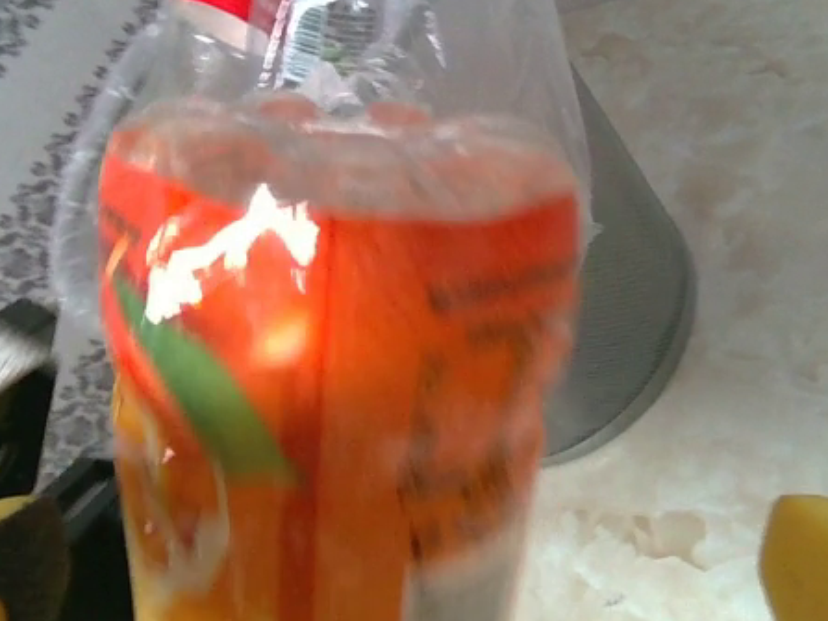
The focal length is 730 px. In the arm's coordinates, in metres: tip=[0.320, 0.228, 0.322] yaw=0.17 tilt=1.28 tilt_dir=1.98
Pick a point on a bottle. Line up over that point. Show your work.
Bottle: at (336, 436)
Spot straight below the gripper: (414, 533)
Error right in the image ≈ 0.006 m (measured in the arm's xy plane; from this camera angle, the point appears left of the landing spot)
Error up in the image ≈ 0.002 m
Image right, in the arm's axes = (cos(yaw), sin(yaw)) = (cos(0.17), sin(0.17)) = (0.986, 0.169)
Image up, in the arm's axes = (-sin(yaw), cos(yaw)) = (-0.169, 0.986)
Move = error right * image right + error up * image up = 0.006 * (0.986, 0.169) + 0.002 * (-0.169, 0.986) = (0.006, 0.003) m
Target = tip + move = (0.320, 0.228) + (0.006, 0.003) = (0.326, 0.231) m
Distance to move = sqrt(0.006^2 + 0.003^2) = 0.007 m
Lined up before the move (within 0.02 m)? 0.007 < 0.02, so yes
